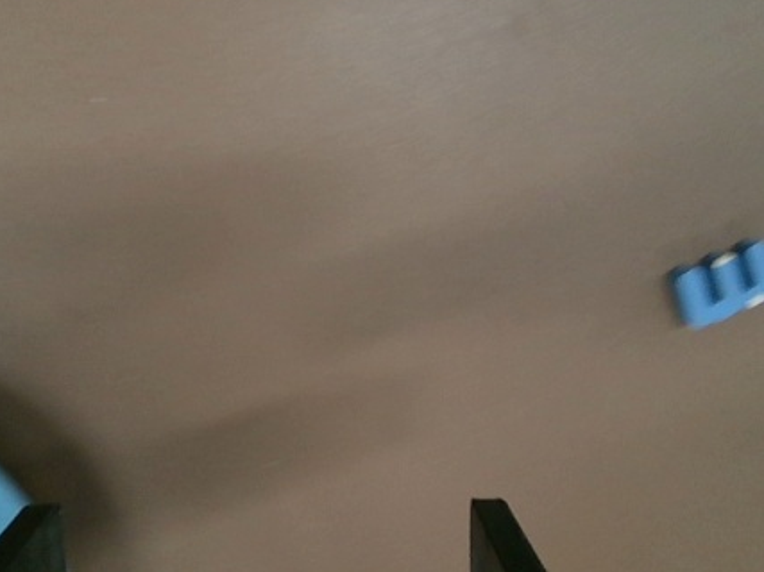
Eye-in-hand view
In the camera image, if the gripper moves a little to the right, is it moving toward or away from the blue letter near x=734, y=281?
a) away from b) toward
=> b)
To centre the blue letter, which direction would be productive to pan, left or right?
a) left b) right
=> b)
